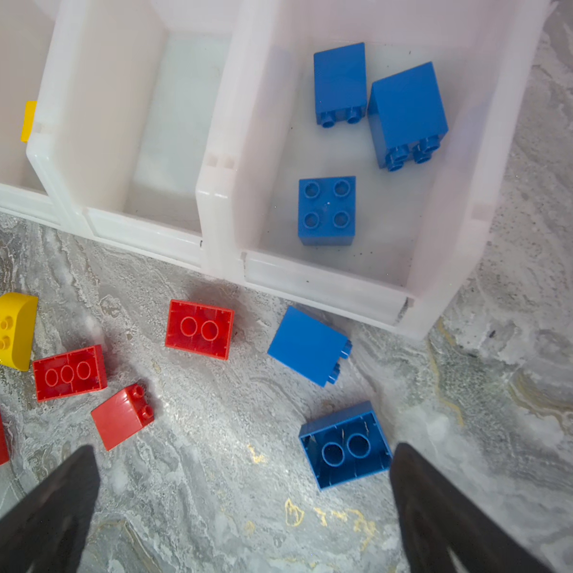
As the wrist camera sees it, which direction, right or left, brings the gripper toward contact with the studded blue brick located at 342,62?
right
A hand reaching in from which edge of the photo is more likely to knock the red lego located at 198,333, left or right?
left
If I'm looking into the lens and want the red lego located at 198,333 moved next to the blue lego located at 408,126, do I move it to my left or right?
left
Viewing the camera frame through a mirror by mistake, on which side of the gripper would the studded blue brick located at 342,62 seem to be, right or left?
left
